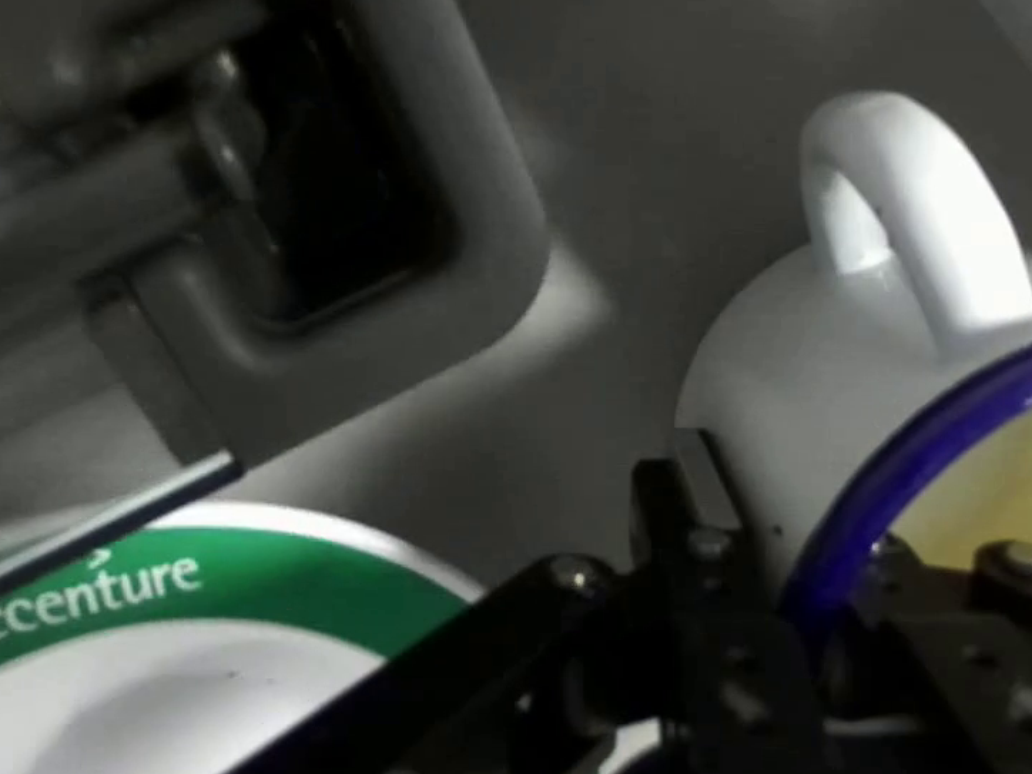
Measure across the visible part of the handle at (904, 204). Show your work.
Physical size ≈ 3.5 cm
Edge pixels: (872, 92), (945, 344)
Apparent size = √((945 - 872)² + (344 - 92)²) = 262 px
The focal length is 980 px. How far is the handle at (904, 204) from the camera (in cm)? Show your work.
Distance from the camera = focal length · physical size / apparent size = 980 · 3.5 / 262 = 13.1 cm
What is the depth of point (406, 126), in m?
0.111
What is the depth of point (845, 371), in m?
0.141
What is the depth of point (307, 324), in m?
0.119
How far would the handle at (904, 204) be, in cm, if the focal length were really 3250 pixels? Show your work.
Distance from the camera = focal length · physical size / apparent size = 3250 · 3.5 / 262 = 43.4 cm
